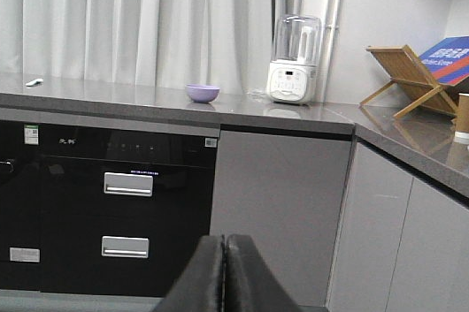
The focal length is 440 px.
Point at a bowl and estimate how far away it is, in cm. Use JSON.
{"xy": [201, 93], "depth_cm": 159.3}
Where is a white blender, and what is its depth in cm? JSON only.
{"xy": [293, 68], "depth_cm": 180.5}
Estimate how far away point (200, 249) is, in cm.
10.4
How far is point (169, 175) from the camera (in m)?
1.524
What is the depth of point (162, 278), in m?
1.631
